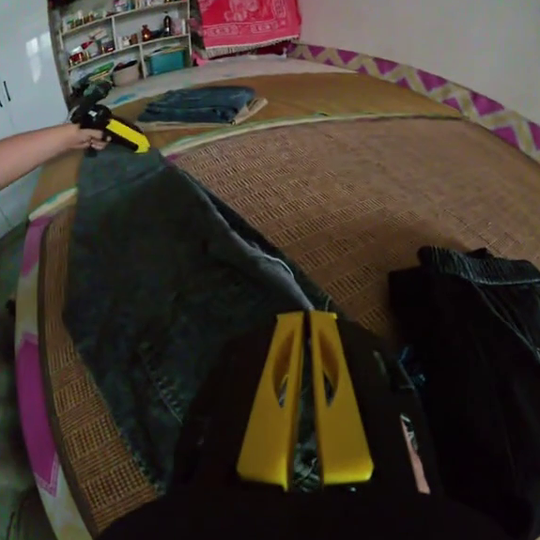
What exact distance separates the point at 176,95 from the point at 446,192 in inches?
36.25

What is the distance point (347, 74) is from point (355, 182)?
1.51 m

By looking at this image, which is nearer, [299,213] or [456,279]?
[456,279]

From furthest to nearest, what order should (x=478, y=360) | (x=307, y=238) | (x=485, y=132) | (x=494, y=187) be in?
(x=485, y=132) > (x=494, y=187) > (x=307, y=238) > (x=478, y=360)

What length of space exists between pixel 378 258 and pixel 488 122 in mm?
1419

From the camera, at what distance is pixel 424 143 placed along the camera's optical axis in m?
0.71

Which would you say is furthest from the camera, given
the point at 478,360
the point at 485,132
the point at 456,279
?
the point at 485,132

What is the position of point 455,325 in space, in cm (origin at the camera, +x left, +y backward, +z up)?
(-18.6, -22.0, -5.1)

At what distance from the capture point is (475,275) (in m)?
0.26

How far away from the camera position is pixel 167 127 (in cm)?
76.6

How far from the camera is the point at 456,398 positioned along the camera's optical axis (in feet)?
0.58

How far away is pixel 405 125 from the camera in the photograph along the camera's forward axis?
817 mm

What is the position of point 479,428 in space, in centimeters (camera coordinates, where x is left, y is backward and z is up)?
(-17.5, -15.0, -12.9)

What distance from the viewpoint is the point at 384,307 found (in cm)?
31.6

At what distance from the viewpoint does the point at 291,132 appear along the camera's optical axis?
702mm

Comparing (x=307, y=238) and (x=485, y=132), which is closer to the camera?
(x=307, y=238)

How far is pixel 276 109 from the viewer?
2.836 ft

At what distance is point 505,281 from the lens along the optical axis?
0.805 feet

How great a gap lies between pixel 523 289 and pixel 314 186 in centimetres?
40.1

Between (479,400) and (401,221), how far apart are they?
34.3cm

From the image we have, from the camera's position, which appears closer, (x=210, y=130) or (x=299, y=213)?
(x=299, y=213)

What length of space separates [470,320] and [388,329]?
101 millimetres

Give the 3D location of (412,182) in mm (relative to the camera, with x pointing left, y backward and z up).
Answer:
(-311, -531, 208)
